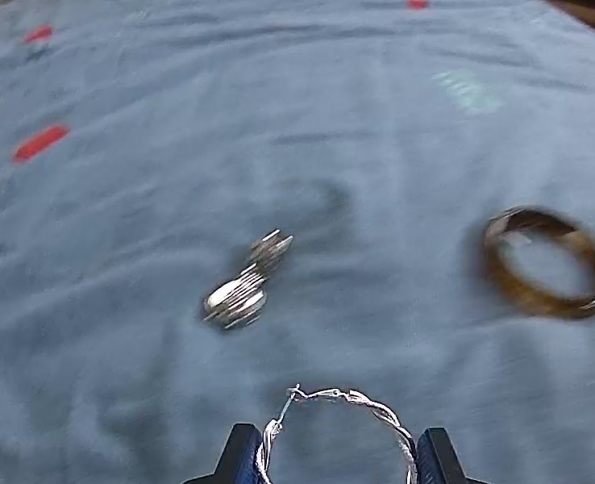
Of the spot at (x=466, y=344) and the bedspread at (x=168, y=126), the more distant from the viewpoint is the bedspread at (x=168, y=126).
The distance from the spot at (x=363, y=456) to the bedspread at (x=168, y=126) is 26.6 centimeters.
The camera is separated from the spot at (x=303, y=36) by 50.1 centimeters.
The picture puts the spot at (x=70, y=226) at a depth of 26.0 centimeters.
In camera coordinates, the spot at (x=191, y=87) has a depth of 39.5 centimeters.
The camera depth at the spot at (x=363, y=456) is 16.5 centimeters.
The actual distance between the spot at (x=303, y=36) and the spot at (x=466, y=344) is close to 40.6 centimeters.
